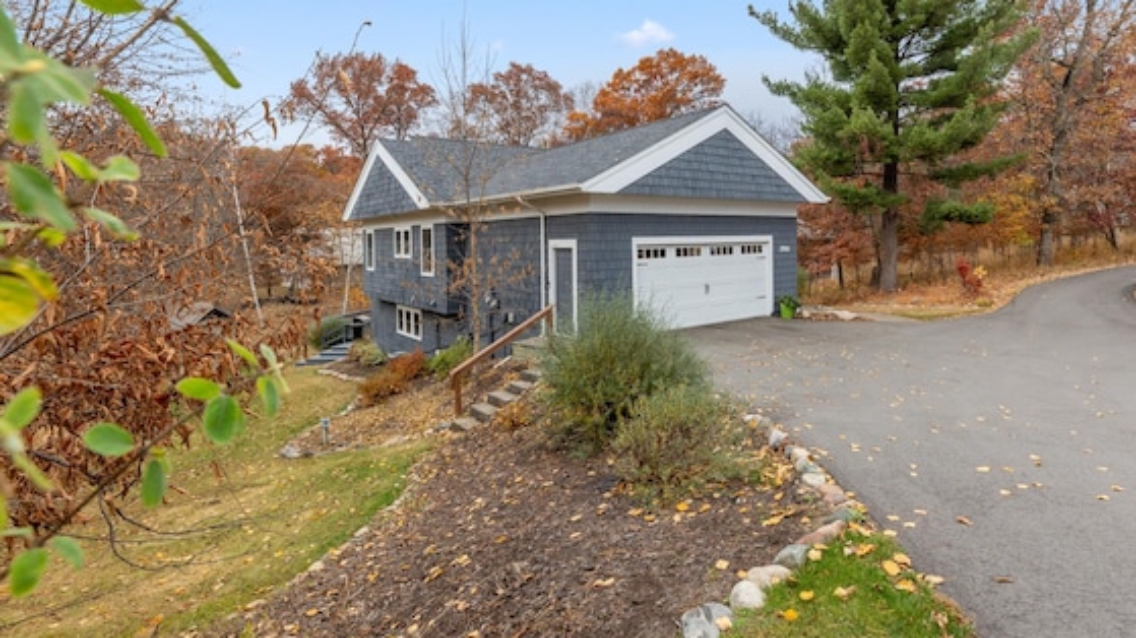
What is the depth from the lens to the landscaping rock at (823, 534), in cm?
431.1
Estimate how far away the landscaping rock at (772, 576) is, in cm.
392.0
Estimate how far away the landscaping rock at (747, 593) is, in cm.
375.0
